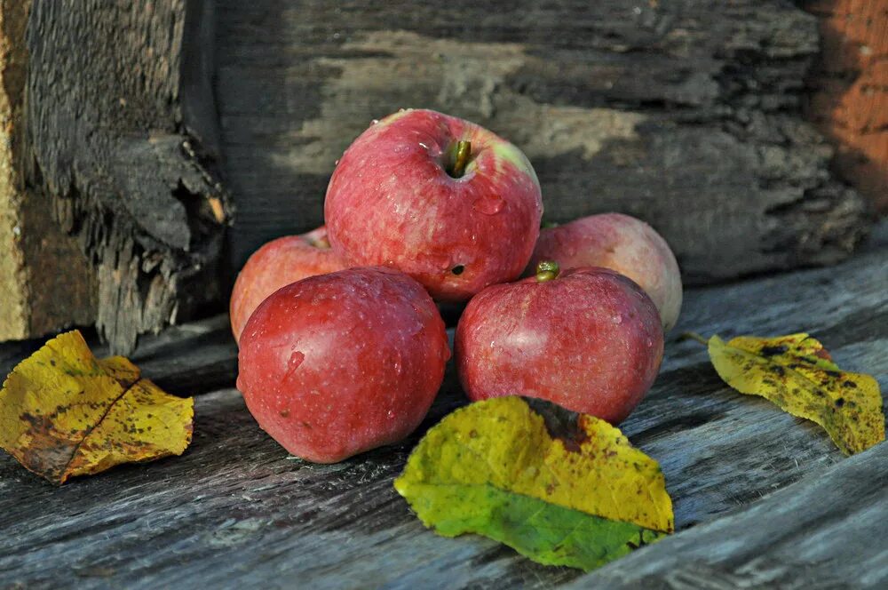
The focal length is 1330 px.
- Quick one: depth of the red apple at pixel (x=434, y=203)?
- Approximately 45.9 cm
- From the camera, how far is the green and yellow leaf at pixel (x=536, y=482)?
- Approximately 38.8 cm
- What depth does the camera see the pile of apple at pixel (x=426, y=251) at?
- Approximately 46.4 cm
- Is it point (x=344, y=70) or point (x=412, y=235) that's closer to the camera?
- Point (x=412, y=235)
- Need depth of point (x=390, y=321) from the camera.
- Approximately 42.7 cm
